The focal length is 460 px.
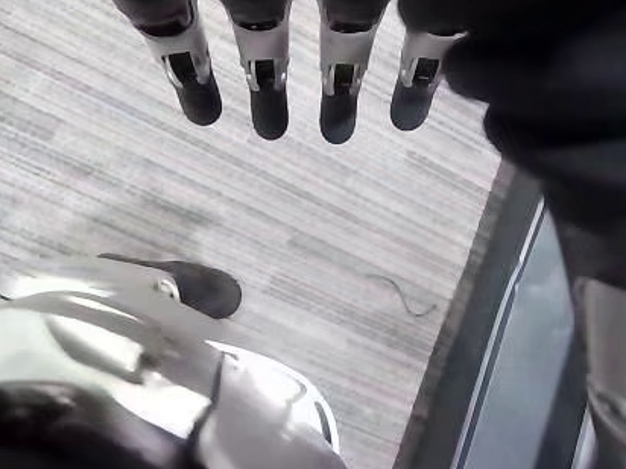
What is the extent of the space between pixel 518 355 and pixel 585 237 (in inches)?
20.01

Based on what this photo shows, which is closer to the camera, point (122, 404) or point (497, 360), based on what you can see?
point (122, 404)

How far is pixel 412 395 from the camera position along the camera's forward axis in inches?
24.41

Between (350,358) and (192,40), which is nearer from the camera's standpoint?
(192,40)

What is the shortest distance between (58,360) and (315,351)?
46.4cm

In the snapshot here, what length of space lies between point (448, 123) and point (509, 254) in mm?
203

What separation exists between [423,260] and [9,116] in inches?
20.61

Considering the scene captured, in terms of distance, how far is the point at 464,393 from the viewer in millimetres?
535

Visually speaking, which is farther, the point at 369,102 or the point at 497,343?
the point at 369,102

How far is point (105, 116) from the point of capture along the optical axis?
1.779ft

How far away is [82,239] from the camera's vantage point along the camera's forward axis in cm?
53.3

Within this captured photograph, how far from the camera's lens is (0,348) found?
155mm

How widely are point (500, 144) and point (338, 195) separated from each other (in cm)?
53.2

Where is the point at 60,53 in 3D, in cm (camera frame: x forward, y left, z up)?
(53.3, 28.5, 20.4)

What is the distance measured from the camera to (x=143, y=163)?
55.0cm

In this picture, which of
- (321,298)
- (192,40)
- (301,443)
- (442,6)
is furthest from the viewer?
(321,298)

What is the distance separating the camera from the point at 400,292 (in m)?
0.62

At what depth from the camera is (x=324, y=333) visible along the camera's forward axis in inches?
23.44

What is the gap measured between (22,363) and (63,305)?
5.3 cm

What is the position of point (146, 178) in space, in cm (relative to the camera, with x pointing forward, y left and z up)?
(55.0, 19.5, 6.6)

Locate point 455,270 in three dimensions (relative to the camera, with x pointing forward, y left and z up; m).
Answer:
(0.637, -0.198, -0.051)

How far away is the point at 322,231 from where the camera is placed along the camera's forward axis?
597 mm

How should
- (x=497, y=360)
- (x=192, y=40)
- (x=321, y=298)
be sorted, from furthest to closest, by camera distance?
1. (x=321, y=298)
2. (x=497, y=360)
3. (x=192, y=40)
